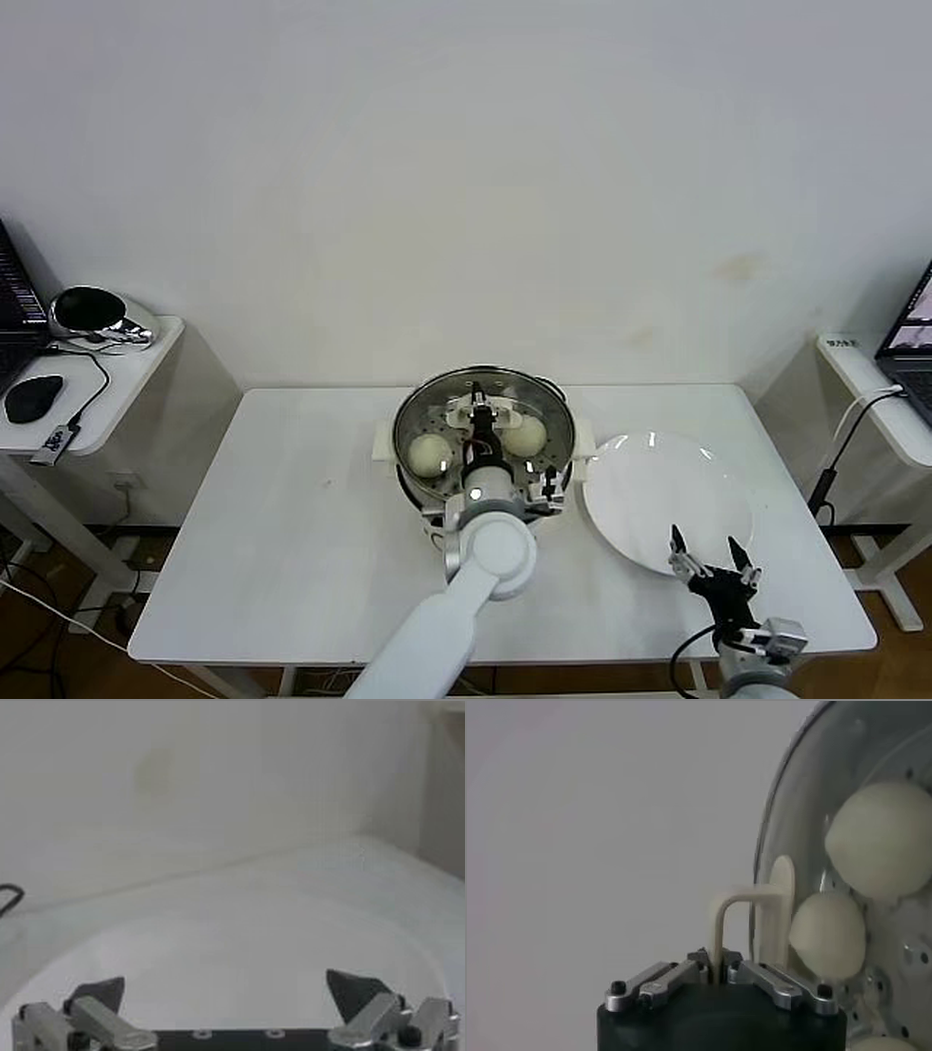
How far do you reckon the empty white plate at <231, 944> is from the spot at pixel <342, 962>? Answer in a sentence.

Taking depth into account, the empty white plate at <231, 944> and the spot at pixel <342, 962> are 10.1 cm apart.

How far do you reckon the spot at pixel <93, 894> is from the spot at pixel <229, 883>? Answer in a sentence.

Taking depth into account, the spot at pixel <93, 894> and the spot at pixel <229, 883> are 18.0 cm apart.

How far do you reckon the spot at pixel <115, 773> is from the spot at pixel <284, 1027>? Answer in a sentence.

Taking depth into account, the spot at pixel <115, 773> and the spot at pixel <284, 1027> are 39.2 cm apart.

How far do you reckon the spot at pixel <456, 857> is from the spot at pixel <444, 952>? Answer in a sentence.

Taking depth into account, the spot at pixel <456, 857> and the spot at pixel <444, 952> are 40.2 cm apart.

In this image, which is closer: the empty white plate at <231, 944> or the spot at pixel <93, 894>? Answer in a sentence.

Between the empty white plate at <231, 944> and the spot at pixel <93, 894>, the one closer to the camera is the empty white plate at <231, 944>.

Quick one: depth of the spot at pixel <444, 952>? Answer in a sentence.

The camera sees the spot at pixel <444, 952> at a depth of 40.2 cm.

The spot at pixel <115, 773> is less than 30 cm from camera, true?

nope

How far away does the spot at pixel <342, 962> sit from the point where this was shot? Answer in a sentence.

The spot at pixel <342, 962> has a depth from the camera of 40.3 cm.

